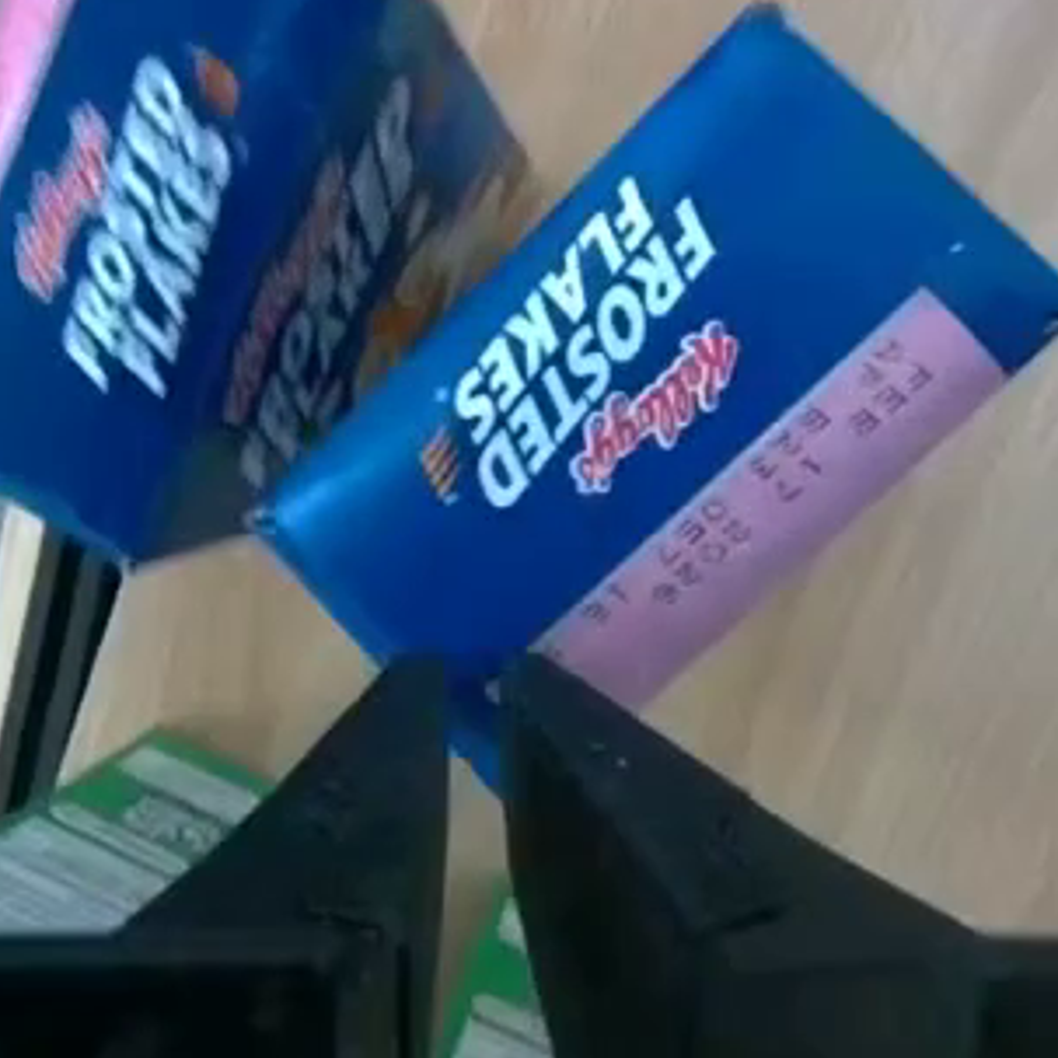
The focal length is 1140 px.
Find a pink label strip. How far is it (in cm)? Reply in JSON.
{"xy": [913, 382], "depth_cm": 9.9}
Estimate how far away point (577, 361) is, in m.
0.105
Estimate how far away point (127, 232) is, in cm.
11.6
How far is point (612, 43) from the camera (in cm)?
22.1
